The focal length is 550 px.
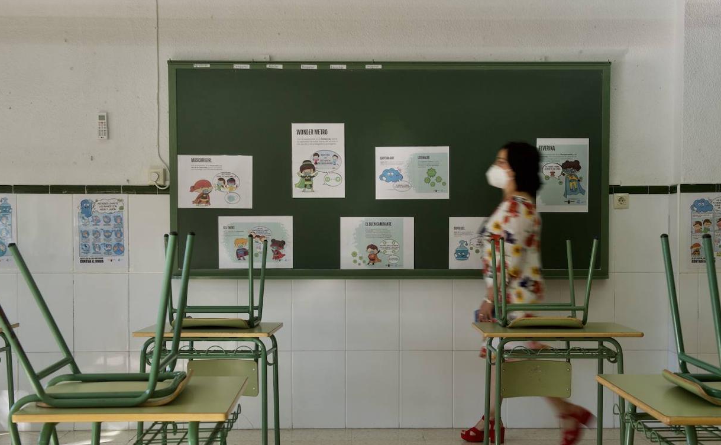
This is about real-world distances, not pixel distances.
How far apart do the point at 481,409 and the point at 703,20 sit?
2449 mm

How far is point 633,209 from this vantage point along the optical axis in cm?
305

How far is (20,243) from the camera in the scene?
3050mm

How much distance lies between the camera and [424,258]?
3.03 m

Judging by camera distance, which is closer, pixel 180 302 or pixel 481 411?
pixel 180 302

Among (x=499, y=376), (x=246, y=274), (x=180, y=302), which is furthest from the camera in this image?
(x=246, y=274)

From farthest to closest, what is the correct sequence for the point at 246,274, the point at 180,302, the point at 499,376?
the point at 246,274 → the point at 499,376 → the point at 180,302

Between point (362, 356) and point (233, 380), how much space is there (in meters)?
1.67

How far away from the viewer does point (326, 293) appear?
10.1 feet

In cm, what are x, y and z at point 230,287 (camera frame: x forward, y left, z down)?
(308, 73, 36)

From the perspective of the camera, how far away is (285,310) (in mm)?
3078

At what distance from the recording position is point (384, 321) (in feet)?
10.1

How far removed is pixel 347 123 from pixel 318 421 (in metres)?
1.66

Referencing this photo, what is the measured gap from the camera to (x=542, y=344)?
2726 millimetres

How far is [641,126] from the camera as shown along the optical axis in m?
3.06

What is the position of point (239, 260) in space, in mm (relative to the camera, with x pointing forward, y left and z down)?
(3040, 665, 207)

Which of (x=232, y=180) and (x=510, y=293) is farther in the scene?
(x=232, y=180)

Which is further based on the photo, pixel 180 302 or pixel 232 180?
pixel 232 180

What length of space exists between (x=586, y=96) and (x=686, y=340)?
1.44 meters

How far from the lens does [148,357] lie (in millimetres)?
2563

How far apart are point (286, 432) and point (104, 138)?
190 cm

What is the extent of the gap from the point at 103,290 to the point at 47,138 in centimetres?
89

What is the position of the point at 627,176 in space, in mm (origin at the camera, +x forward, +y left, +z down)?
(3055, -1479, -254)
